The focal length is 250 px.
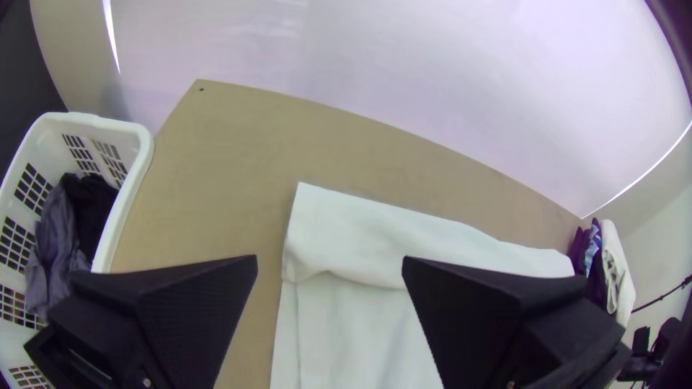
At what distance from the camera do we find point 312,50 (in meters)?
0.41

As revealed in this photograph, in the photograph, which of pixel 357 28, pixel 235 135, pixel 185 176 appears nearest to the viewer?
pixel 185 176

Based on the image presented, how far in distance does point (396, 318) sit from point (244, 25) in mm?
534

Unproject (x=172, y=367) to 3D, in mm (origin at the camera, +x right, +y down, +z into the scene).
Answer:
(-42, 45, 45)

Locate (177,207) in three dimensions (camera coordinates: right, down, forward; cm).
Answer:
(-17.2, 0.9, 24.7)

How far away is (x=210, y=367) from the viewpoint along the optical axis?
63 millimetres

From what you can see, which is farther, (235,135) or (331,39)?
(331,39)

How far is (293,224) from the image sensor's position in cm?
23.9

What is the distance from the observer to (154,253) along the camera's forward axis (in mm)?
217

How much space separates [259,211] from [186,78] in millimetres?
448

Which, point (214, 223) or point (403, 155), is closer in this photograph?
point (214, 223)

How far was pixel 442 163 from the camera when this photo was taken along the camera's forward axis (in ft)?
1.27

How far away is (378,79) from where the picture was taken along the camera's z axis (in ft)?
1.47

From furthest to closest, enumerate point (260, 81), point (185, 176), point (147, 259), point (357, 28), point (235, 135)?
point (260, 81)
point (357, 28)
point (235, 135)
point (185, 176)
point (147, 259)

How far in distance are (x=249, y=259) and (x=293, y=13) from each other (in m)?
0.43

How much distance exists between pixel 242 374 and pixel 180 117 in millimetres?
338

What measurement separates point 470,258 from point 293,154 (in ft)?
0.90

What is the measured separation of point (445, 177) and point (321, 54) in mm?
320

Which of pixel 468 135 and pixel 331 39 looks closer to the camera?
pixel 331 39

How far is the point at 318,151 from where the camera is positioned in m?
0.33

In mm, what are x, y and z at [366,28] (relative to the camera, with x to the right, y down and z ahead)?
(66, -300, 358)

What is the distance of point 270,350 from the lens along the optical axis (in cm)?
20.8

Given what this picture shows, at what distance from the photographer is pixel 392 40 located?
0.37 m
